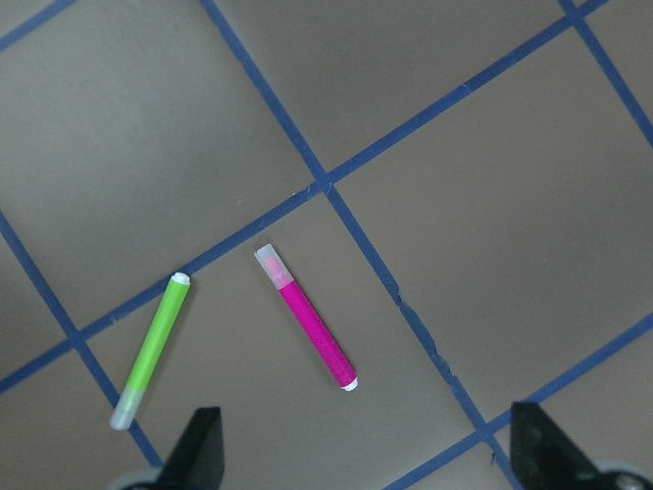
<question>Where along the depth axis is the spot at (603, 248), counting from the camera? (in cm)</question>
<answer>around 37.9 centimeters</answer>
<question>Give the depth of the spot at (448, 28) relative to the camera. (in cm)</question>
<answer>around 37.9 centimeters</answer>
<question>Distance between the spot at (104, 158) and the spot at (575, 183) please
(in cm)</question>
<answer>around 38.3 centimeters</answer>
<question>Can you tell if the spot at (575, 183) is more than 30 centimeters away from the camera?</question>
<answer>yes</answer>
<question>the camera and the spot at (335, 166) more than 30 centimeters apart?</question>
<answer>yes</answer>
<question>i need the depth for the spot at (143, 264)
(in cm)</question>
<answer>around 39.0 centimeters</answer>
